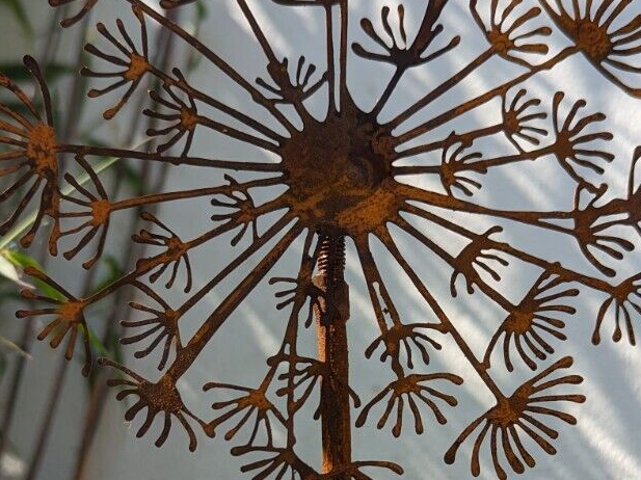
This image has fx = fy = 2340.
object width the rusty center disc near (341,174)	4 cm
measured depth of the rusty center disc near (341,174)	70 cm
